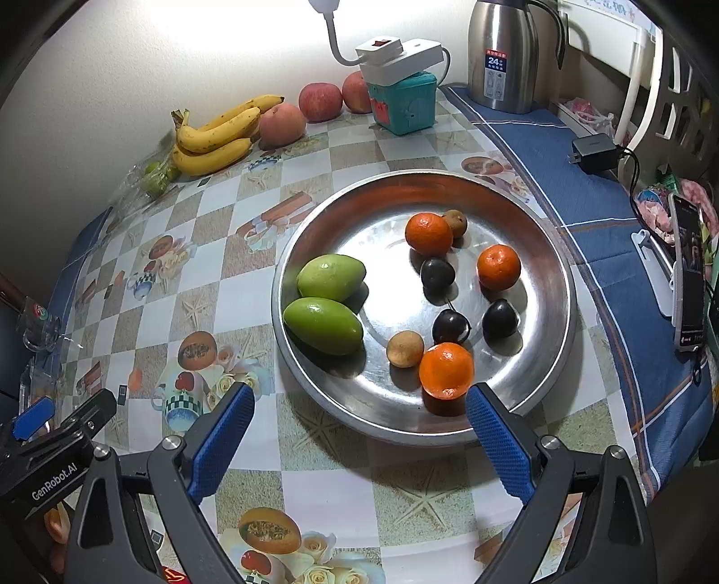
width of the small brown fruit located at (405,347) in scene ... 2.5cm
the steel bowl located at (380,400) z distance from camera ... 18.2cm
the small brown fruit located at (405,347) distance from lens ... 17.8cm
